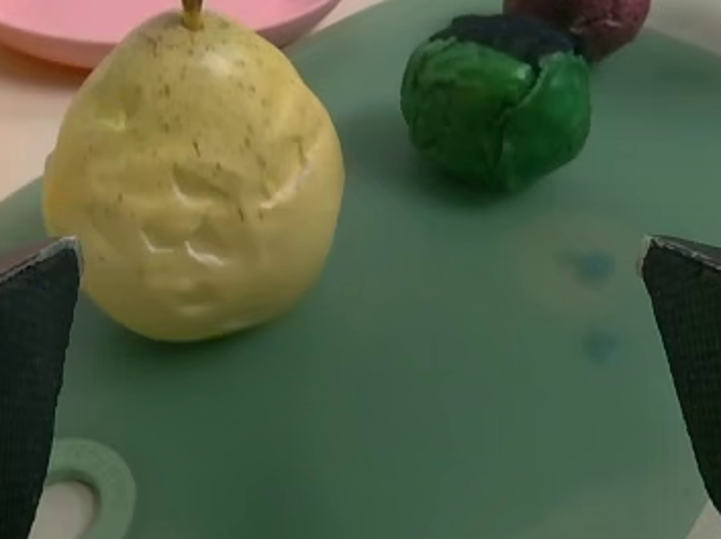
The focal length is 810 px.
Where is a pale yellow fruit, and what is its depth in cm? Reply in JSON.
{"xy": [195, 162], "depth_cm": 17.2}
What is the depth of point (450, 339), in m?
0.223
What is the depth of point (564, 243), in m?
0.252
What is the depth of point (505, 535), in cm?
18.0
